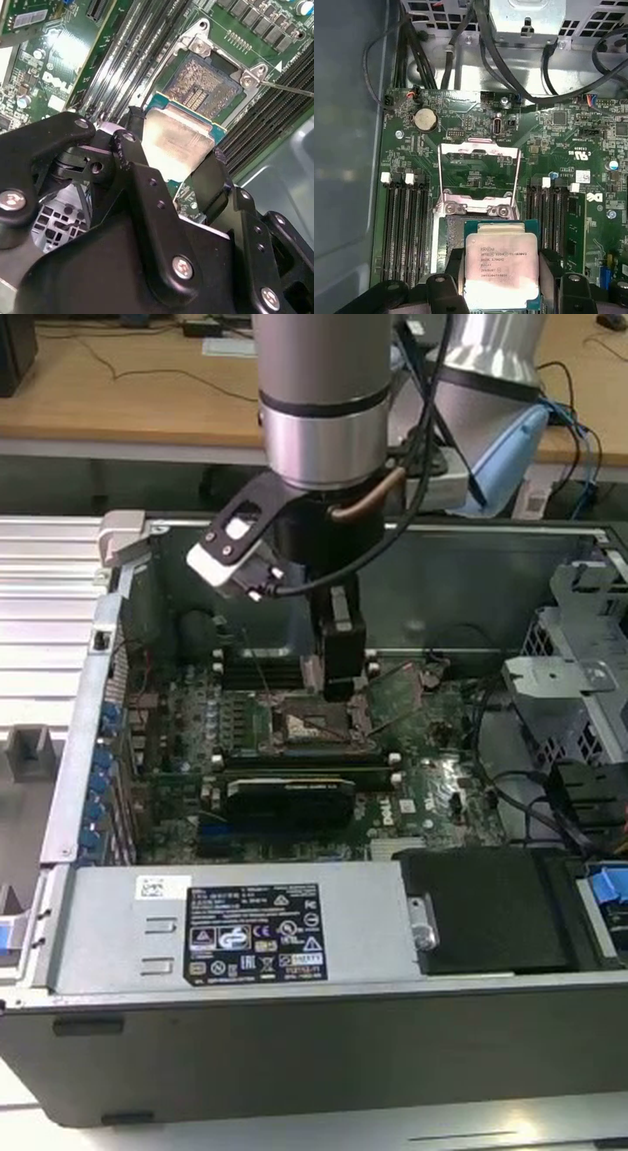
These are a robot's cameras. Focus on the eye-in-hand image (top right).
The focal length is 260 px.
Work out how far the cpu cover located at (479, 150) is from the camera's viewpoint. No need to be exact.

233 mm

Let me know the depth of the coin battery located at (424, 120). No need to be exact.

236 mm

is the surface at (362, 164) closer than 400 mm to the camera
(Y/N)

Y

